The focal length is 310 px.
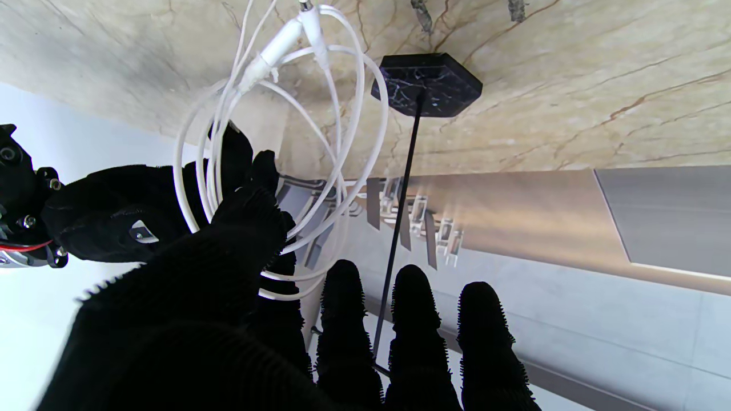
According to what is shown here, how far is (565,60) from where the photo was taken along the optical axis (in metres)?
0.216

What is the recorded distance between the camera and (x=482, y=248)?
21.08 inches

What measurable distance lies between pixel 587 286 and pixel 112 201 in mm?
538

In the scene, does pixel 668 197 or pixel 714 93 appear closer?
pixel 714 93

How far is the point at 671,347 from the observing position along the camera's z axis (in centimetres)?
35.5

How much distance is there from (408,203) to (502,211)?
0.213 m

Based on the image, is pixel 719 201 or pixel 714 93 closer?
pixel 714 93

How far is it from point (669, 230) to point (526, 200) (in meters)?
0.169

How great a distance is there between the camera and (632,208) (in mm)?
395

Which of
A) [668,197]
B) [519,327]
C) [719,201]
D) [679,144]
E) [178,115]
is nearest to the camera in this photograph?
[679,144]

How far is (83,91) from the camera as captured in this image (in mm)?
526

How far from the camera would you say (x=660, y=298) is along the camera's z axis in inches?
14.46

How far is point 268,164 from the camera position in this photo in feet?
0.807

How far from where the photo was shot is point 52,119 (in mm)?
716

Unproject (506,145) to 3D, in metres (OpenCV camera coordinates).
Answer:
(0.185, -0.088, 0.385)

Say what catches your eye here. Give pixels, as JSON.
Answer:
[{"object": "loose coil", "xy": [354, 115]}]

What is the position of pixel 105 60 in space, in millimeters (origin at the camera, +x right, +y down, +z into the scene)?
(-309, -192, 379)

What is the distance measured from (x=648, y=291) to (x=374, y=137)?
0.400 m
